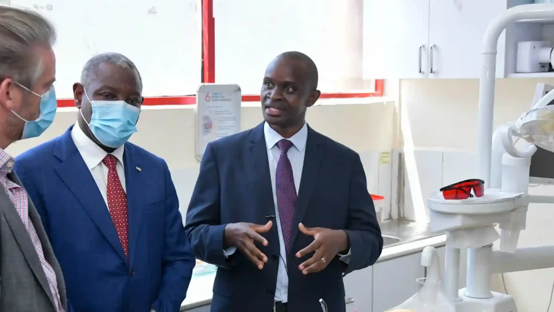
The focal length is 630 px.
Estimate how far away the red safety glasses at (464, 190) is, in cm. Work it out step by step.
Opposite edges: (440, 190), (484, 185)
True size ≈ 10.6 cm
Size in the image = √((484 − 440)² + (190 − 185)²) = 44 px
Distance from the camera = focal length × true size / size in the image = 630 × 10.6 / 44 = 151.8 cm
